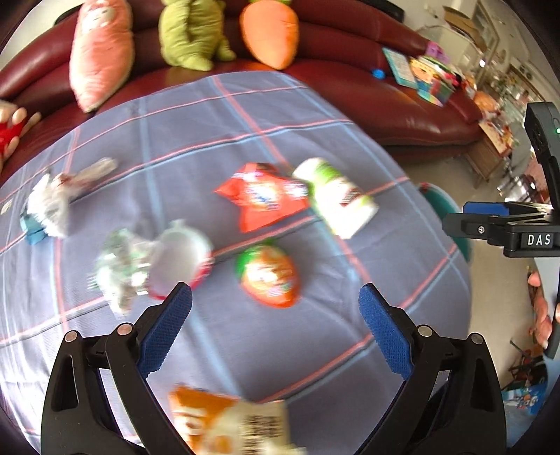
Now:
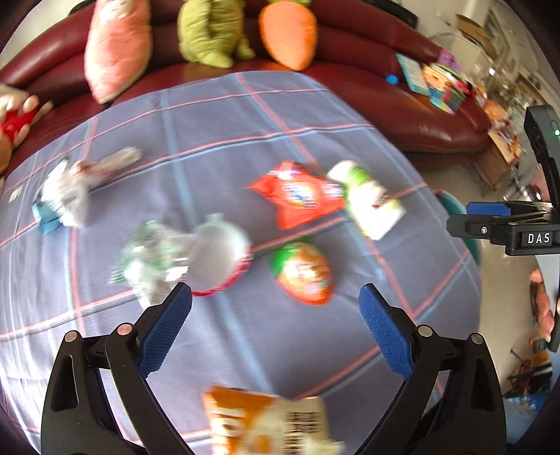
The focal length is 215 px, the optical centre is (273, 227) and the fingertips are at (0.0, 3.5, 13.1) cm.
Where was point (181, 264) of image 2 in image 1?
[143, 270]
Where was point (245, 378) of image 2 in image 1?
[211, 380]
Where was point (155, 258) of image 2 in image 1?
[123, 265]
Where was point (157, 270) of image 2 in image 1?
[124, 276]
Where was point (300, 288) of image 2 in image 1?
[263, 291]
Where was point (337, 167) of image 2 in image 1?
[303, 166]
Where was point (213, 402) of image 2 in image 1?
[177, 402]
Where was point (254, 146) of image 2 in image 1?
[224, 149]
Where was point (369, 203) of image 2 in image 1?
[337, 201]
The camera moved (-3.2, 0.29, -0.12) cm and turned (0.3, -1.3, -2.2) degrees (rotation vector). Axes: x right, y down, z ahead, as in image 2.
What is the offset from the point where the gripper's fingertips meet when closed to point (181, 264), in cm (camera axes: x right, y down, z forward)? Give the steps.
Same point in image 1: (143, 270)
Lens distortion: too large to triangulate
Estimated depth ≈ 14.7 cm
Right of the camera ≈ -6.8 cm
Down from the camera ≈ 2.7 cm
Offset = (right, down, depth) - fingertips = (-6.8, 2.7, 14.7) - (0.0, 3.5, 13.1) = (-6.8, -0.8, 1.6) cm
Between the fingers? no
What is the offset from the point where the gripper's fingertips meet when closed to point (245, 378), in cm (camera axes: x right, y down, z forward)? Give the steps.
Same point in image 1: (211, 380)
Lens distortion: too large to triangulate
Estimated depth ≈ 15.2 cm
Right of the camera ≈ -2.4 cm
Down from the camera ≈ 13.1 cm
Offset = (right, down, depth) - fingertips = (-2.4, 13.1, 15.2) - (0.0, 3.5, 13.1) = (-2.4, 9.6, 2.1) cm
Between the fingers? no
